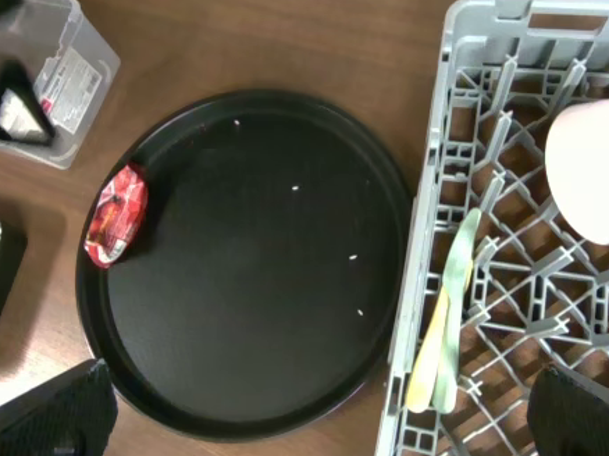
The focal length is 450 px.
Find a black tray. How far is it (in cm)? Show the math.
Location: (238, 312)
Edge pixels: (210, 438), (270, 91)
Span in pixels = √((270 - 210)² + (438 - 91)²) = 352 px
Physical span ≈ 36.1 cm
Distance from the camera = focal length × physical span / span in pixels = 450 × 36.1 / 352 = 46.2 cm
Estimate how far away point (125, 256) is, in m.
0.498
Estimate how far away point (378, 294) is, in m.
0.434
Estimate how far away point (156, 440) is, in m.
0.437
